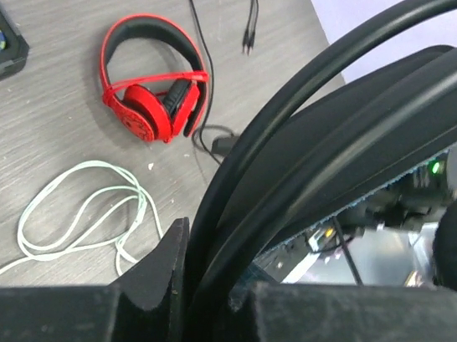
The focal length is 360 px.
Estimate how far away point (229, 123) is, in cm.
62.8
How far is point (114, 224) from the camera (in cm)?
50.5
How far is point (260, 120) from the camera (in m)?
0.093
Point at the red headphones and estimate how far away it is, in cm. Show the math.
Pixel: (153, 118)
Edge pixels: (100, 78), (207, 78)
Span in the image = 207 − 100 = 107 px
Physical span ≈ 15.1 cm
Depth = focal length × physical span ÷ span in the image = 360 × 15.1 ÷ 107 = 50.8 cm
